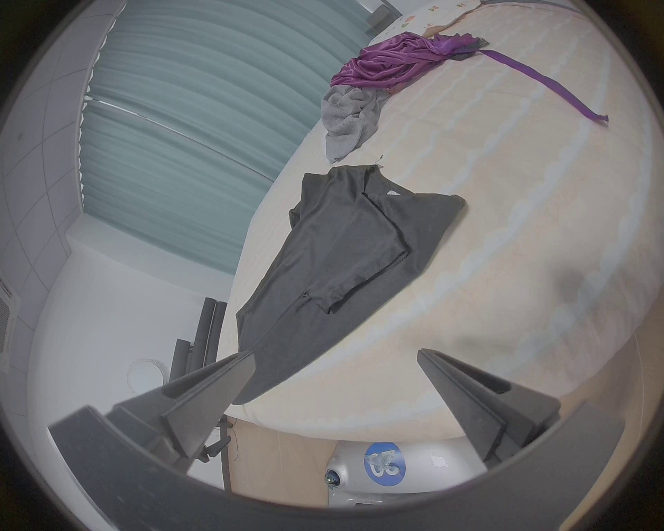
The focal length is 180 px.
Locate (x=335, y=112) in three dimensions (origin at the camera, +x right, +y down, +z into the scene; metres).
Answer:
(0.008, -0.347, 0.331)

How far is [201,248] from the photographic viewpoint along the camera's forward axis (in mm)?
2029

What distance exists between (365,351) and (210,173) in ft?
6.356

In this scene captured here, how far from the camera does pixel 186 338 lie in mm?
1723

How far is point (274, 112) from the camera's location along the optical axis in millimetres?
1116

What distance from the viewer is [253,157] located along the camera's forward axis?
1366 mm

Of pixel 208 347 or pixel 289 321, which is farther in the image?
pixel 208 347

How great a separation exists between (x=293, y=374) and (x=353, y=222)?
0.243 meters

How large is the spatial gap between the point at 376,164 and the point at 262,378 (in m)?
0.449

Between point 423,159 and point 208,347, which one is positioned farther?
point 208,347

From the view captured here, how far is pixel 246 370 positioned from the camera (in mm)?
80

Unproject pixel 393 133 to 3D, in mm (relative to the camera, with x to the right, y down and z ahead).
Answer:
(111, -234, 265)

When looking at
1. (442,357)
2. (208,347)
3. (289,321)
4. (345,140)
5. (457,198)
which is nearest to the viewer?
(442,357)

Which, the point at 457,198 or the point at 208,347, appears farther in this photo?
the point at 208,347

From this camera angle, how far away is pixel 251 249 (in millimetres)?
902

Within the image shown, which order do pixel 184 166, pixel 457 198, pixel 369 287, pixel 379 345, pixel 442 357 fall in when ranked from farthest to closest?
pixel 184 166 → pixel 369 287 → pixel 379 345 → pixel 457 198 → pixel 442 357

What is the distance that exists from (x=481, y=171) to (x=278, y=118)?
1.602m

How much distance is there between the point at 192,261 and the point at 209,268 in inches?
10.29

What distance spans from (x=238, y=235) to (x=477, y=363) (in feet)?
7.577

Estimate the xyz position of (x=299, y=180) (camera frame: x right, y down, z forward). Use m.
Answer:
(-0.120, -0.319, 0.630)

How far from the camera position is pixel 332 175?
371 millimetres

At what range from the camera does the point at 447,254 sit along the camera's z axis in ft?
0.465

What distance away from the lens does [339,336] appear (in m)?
0.205
